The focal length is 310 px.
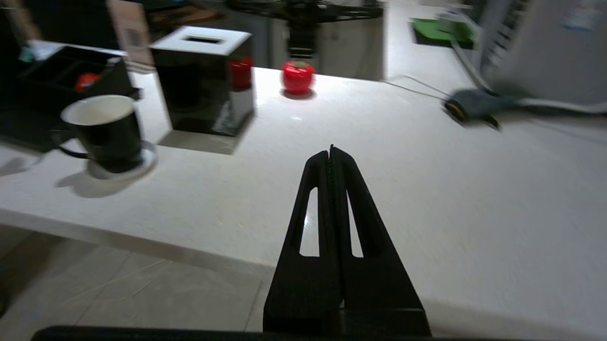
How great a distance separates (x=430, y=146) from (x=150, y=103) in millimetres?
580

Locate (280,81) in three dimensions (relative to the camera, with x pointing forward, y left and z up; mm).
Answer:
(766, 61, 225)

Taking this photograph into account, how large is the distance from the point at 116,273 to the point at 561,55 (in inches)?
64.06

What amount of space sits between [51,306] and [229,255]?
1.282 m

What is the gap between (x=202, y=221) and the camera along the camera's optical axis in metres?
0.402

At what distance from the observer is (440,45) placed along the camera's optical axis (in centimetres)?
105.1

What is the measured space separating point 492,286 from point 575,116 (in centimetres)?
58.1

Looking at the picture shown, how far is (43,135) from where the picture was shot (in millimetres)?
535

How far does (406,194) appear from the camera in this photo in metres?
0.465

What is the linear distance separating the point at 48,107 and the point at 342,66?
1.447 metres

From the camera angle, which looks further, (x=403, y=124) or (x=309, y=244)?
(x=403, y=124)

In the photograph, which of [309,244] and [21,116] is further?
[21,116]

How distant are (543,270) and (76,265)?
160.8 cm

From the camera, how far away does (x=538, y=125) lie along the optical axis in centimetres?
65.0

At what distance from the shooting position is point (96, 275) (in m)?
1.269

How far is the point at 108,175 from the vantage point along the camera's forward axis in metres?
0.462

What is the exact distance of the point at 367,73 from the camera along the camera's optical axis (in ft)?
5.748

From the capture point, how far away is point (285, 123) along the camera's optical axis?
0.608m

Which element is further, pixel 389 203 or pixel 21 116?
pixel 21 116

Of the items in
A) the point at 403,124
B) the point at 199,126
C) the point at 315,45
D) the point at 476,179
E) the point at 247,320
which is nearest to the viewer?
the point at 476,179

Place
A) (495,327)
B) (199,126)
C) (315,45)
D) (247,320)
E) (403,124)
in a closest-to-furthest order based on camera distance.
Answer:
(495,327) < (199,126) < (403,124) < (247,320) < (315,45)

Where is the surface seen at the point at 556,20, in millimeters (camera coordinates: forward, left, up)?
(605, -503, 301)

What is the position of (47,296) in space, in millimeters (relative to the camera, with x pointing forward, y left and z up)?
(1206, 1022, -501)
